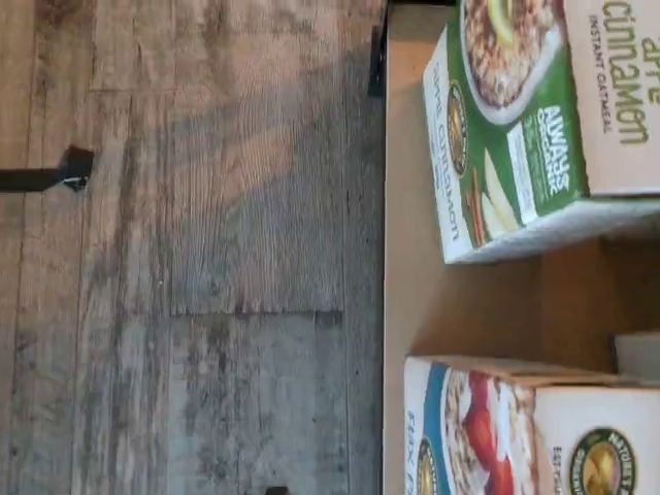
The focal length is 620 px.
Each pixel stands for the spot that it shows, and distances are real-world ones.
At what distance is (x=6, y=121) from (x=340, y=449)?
1.197 feet

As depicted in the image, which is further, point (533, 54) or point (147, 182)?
point (147, 182)

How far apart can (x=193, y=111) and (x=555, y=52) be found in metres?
0.347

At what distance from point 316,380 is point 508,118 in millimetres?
278

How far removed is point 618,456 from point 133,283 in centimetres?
37.6

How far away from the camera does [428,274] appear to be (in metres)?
0.400

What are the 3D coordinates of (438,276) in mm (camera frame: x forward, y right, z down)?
(399, 64, 12)

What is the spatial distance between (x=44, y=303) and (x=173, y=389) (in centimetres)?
11.9

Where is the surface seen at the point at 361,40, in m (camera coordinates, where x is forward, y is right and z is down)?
(0.503, 0.018, -0.176)

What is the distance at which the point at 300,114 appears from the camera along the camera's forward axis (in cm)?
49.5

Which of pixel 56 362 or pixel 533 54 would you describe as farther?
pixel 56 362

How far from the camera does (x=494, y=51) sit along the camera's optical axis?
10.12 inches

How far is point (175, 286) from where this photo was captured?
0.476 metres

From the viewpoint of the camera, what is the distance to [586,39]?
0.204 metres

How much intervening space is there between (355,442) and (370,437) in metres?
0.012

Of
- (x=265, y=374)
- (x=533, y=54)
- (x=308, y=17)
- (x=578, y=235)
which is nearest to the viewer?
(x=533, y=54)

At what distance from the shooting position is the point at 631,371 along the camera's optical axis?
0.369 meters

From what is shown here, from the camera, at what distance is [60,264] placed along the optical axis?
479 mm

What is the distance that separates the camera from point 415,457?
326 mm

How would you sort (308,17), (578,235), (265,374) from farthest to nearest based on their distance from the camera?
(308,17) → (265,374) → (578,235)

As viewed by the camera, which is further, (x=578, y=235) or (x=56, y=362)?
(x=56, y=362)

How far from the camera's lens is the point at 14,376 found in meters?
0.468

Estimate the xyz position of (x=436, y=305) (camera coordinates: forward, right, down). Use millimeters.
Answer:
(397, 63, 30)
